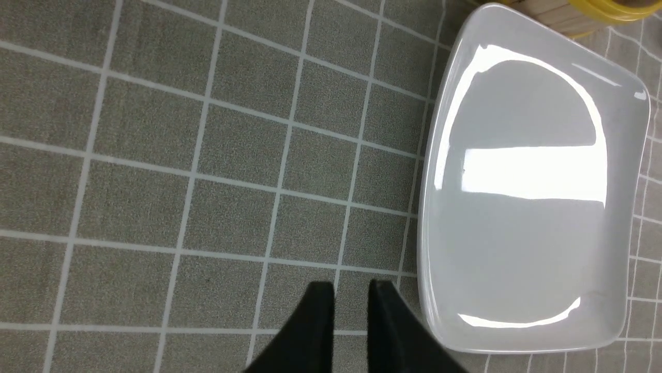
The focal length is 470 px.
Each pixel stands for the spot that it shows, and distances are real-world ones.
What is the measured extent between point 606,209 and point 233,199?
33.2 centimetres

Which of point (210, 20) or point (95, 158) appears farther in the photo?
point (210, 20)

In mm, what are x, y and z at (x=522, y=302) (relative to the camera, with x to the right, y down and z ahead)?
(145, 85, 361)

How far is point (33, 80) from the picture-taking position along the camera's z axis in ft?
0.667

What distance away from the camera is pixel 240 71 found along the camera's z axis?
0.821 ft

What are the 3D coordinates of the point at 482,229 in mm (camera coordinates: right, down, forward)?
(107, 27, 337)

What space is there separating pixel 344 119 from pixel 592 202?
254mm

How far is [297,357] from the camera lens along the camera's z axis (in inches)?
3.15

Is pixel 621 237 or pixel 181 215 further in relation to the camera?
pixel 621 237

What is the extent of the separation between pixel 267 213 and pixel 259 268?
31mm

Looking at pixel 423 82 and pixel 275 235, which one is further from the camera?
pixel 423 82

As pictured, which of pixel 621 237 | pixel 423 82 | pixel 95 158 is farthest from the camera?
pixel 621 237

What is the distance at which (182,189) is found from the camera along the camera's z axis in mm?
236

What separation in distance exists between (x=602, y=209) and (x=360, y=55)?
0.877 ft

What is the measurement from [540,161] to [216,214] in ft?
0.844

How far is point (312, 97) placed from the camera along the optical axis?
10.74 inches

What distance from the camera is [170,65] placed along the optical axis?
232 millimetres

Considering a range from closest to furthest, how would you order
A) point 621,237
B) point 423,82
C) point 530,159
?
point 423,82 → point 530,159 → point 621,237

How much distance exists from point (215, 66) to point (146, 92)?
0.038 metres

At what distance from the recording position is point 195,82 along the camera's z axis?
9.38 inches

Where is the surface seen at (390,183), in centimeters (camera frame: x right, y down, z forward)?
(3.7, -0.6, 30.4)

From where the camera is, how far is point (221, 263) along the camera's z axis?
0.811 feet

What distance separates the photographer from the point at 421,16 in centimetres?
31.3
